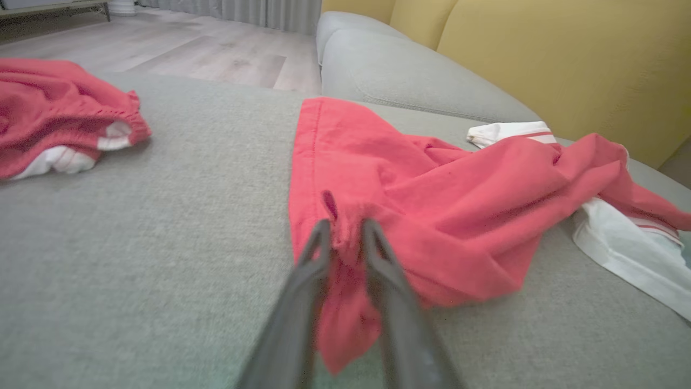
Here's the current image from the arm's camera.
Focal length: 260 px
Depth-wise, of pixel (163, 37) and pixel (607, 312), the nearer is pixel (607, 312).
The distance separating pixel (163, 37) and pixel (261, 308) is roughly 256.6 centimetres.
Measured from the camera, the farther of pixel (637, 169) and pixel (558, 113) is pixel (558, 113).
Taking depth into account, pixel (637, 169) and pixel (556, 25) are 59.1 centimetres apart.
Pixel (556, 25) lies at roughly 74.0 centimetres from the camera.
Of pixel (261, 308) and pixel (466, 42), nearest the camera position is pixel (261, 308).
